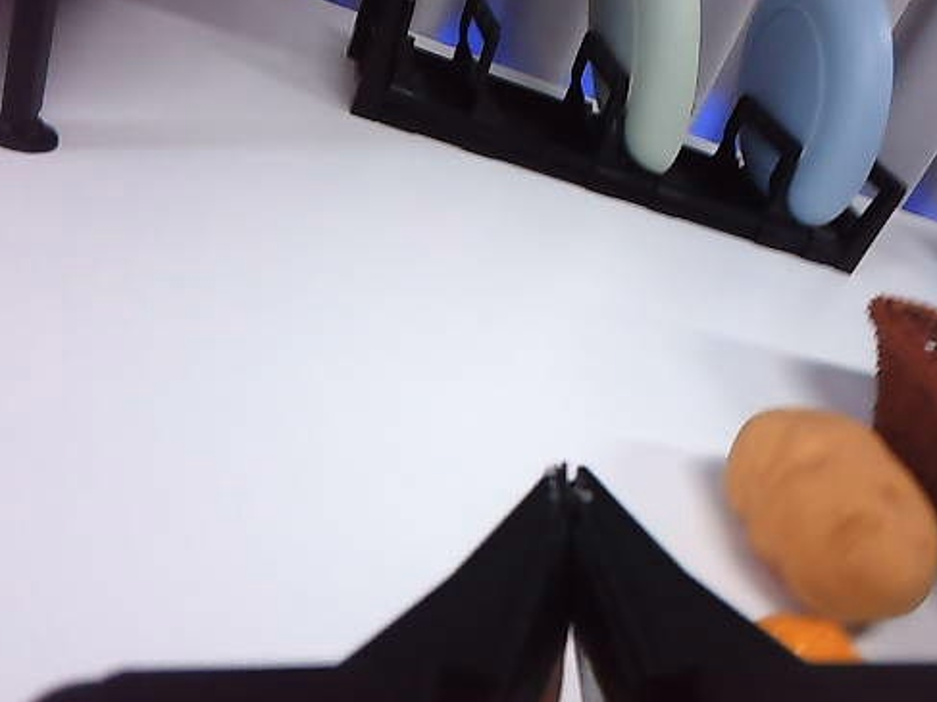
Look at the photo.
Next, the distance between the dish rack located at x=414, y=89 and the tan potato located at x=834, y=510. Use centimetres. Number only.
37.2

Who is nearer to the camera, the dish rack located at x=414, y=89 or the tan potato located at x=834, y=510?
tan potato

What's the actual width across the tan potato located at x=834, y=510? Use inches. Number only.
2.4

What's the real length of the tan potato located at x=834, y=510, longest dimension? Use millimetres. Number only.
86

